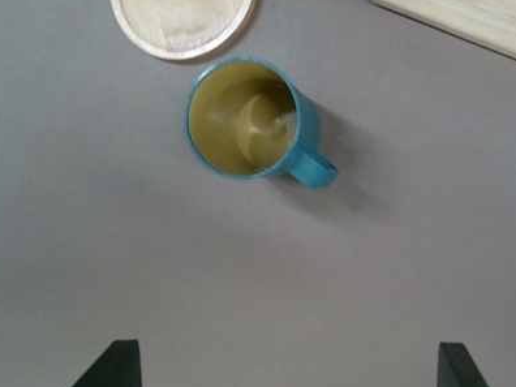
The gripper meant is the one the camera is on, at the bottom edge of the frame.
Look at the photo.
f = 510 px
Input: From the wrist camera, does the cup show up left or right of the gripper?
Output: left
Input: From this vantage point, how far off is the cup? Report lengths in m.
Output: 0.431
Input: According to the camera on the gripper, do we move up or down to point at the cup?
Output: up
